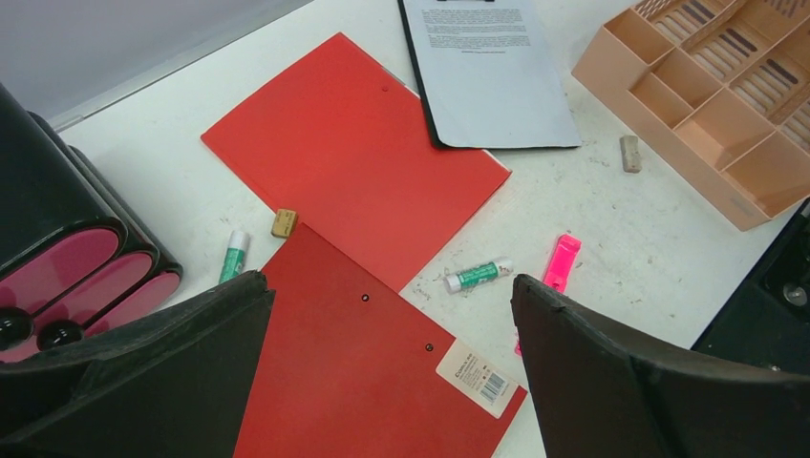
> How far are the tips of the gripper jaws from the binder at (x=322, y=140)?
41.3 cm.
